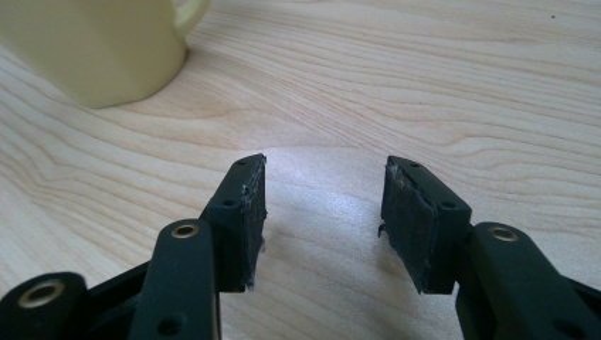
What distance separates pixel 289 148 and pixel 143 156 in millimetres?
68

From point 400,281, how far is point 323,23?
14.4 centimetres

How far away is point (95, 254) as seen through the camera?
119 millimetres

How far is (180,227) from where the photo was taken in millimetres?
69

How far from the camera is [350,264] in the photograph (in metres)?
0.106

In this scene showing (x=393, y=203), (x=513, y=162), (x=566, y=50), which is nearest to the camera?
(x=393, y=203)

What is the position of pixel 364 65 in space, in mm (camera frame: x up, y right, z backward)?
(52, 33, -155)

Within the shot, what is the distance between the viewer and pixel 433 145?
0.415 ft

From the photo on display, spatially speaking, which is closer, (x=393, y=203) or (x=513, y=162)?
(x=393, y=203)

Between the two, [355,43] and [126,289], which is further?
[355,43]

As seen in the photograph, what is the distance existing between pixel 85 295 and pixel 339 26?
0.169m

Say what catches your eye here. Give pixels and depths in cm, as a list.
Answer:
- mug [99, 43]: 12.9 cm

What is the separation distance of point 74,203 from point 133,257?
4.2cm

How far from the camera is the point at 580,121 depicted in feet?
0.408

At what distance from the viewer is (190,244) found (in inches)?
2.53

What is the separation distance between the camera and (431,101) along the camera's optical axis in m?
0.138

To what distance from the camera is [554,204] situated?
10.8cm

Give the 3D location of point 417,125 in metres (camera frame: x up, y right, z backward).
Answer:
(0.019, 0.051, -0.132)
